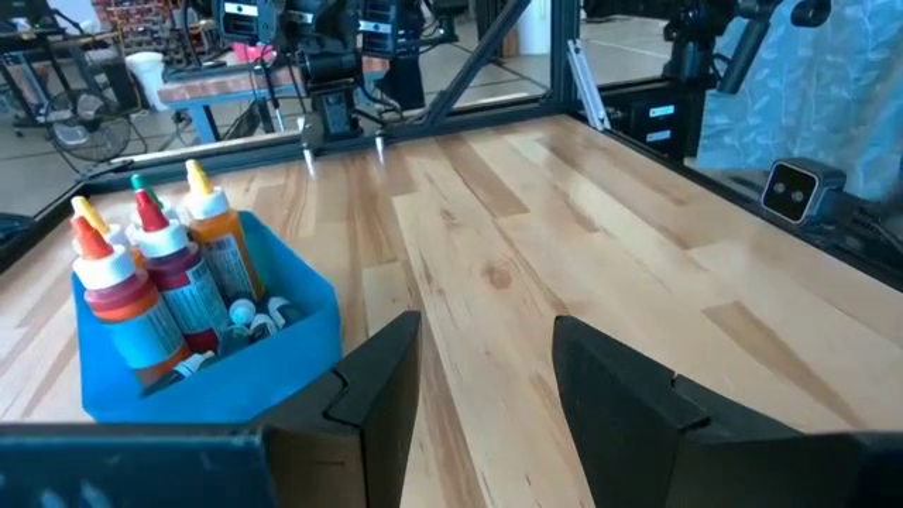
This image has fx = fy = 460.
The forward offset of the bottles at (174, 277) from the gripper's fingertips along the gripper's axis is 17.1 cm.
Taken left-right from the claw, the bottles at (174, 277) are located 19.0 cm to the left.
